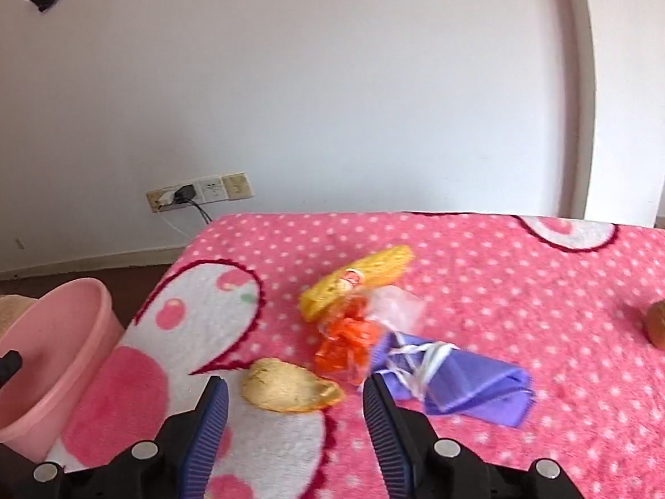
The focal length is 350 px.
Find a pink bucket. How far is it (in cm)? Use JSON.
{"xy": [50, 359], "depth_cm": 37.9}
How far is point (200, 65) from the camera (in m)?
0.80
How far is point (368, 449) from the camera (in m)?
0.17
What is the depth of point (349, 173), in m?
0.93
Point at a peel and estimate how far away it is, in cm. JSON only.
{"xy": [287, 376], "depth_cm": 21.4}
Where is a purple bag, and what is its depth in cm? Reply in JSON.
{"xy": [460, 379], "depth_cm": 15.4}
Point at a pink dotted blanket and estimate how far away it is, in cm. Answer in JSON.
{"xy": [557, 450], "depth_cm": 13.4}
